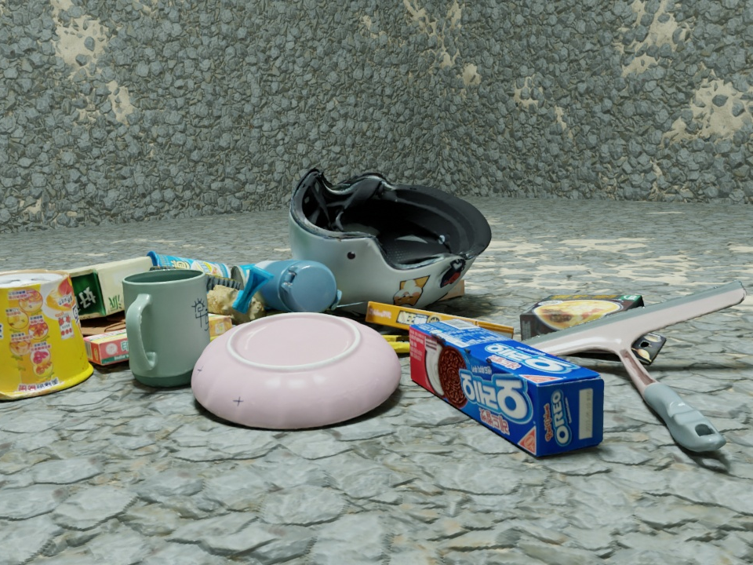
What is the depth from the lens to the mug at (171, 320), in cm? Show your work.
Edges: (166, 269), (166, 386)
True size parallel to the image plane: about 11.6 cm
Size in pixels = 386 - 269 = 117 px
Focal length: about 720 px
Depth = focal length * true size / size in pixels = 720 * 11.6 / 117 = 71.4 cm
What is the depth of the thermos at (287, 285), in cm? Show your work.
Edges: (239, 290), (341, 292)
True size parallel to the image plane: about 12.2 cm
Size in pixels = sqrt((341 - 239)^2 + (292 - 290)^2) = 102 px
Depth = focal length * true size / size in pixels = 720 * 12.2 / 102 = 86.1 cm
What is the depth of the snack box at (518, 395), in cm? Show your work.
Edges: (409, 352), (602, 429)
True size parallel to the image plane: about 17.1 cm
Size in pixels = sqrt((602 - 409)^2 + (429 - 352)^2) = 208 px
Depth = focal length * true size / size in pixels = 720 * 17.1 / 208 = 59.2 cm
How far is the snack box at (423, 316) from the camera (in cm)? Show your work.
Edges: (366, 311), (512, 336)
True size parallel to the image plane: about 16.7 cm
Size in pixels = sqrt((512 - 366)^2 + (336 - 311)^2) = 148 px
Depth = focal length * true size / size in pixels = 720 * 16.7 / 148 = 81.2 cm
